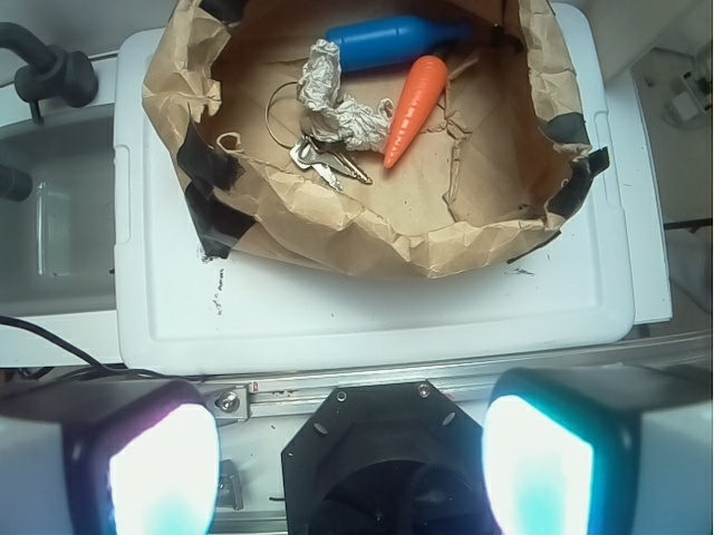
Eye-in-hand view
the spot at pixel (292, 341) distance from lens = 0.282 meters.
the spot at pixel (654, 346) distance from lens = 0.286 meters.
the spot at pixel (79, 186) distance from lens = 0.297 meters.
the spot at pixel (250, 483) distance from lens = 0.276 meters.
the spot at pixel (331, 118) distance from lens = 0.261 meters.
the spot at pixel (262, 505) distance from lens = 0.275 meters.
